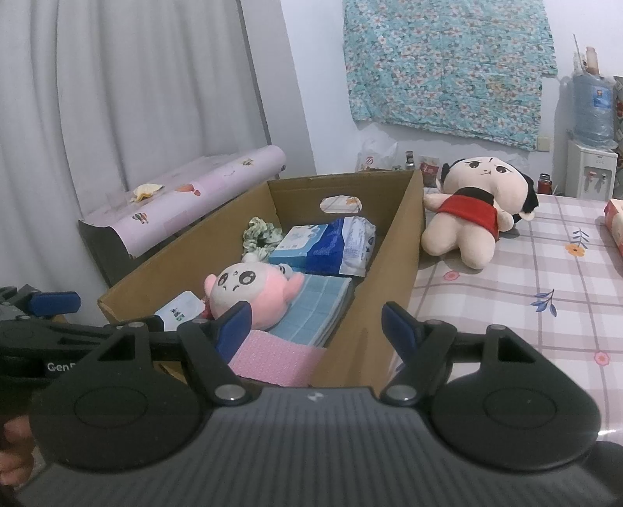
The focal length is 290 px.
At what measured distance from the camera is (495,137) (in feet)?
4.47

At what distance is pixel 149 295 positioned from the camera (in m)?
0.37

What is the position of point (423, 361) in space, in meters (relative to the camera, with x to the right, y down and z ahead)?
(0.029, 0.029, 0.073)

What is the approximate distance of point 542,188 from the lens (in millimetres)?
1196

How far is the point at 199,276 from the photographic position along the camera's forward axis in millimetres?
461

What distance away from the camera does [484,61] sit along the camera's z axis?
3.857 ft

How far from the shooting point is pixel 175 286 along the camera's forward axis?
418 millimetres

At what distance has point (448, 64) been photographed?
4.217 ft

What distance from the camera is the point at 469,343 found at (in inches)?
3.37

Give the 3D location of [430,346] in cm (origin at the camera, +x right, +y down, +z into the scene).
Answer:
(3.5, 2.8, 8.1)

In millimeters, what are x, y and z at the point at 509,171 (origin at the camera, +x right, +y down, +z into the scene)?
(295, -130, 359)

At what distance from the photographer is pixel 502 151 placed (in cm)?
137.7
